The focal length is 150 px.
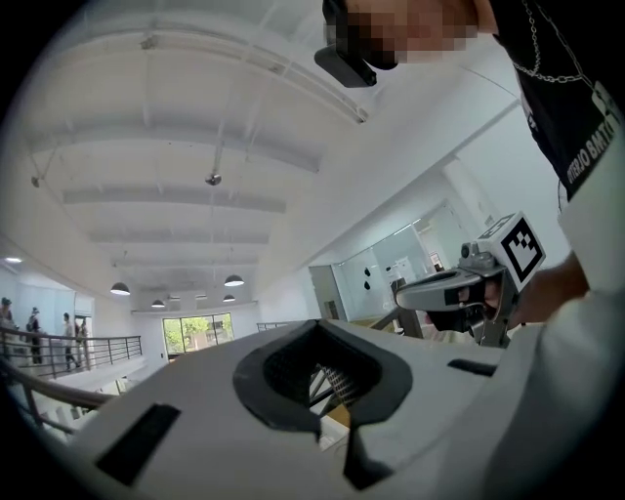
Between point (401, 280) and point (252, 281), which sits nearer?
point (401, 280)

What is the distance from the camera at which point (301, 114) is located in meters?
1.752

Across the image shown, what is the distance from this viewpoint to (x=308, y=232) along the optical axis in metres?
2.964

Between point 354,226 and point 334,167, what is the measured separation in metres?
1.136

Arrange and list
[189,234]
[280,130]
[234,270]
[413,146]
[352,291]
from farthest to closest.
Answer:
[234,270] > [352,291] > [189,234] > [280,130] > [413,146]

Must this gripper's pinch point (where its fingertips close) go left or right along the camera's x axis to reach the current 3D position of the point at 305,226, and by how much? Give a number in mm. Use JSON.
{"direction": "left", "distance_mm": 196}

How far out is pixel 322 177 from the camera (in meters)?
2.607

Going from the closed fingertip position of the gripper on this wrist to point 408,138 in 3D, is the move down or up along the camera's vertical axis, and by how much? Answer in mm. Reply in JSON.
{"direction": "up", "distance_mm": 1369}

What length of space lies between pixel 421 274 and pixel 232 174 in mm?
4586

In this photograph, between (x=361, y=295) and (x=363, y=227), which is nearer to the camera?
(x=363, y=227)

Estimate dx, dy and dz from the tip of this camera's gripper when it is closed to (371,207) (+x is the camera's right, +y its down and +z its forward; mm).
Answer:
(751, -597, 1737)

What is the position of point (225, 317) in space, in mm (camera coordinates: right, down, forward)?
(-4015, 3136, 5720)

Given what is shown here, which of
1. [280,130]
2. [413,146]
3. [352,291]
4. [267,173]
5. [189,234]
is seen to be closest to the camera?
[413,146]

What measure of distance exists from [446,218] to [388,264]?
1850 mm

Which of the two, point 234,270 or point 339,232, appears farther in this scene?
point 234,270

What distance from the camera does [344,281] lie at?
479.6 centimetres

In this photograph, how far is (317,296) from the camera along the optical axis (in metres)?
4.019

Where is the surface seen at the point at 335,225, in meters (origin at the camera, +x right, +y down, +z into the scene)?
(0.346, -0.382, 2.369)

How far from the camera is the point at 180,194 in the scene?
2364 millimetres

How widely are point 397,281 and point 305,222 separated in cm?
209.5

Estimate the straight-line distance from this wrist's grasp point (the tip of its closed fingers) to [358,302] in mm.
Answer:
4818

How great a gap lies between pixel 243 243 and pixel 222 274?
245.5 centimetres

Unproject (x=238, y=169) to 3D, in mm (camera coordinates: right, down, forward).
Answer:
(-1408, -1481, 2395)

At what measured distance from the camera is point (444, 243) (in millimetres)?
3006

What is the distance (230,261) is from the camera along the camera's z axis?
5.243 meters

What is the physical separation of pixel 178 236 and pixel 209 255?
1396 millimetres

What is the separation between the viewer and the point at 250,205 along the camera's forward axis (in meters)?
3.286
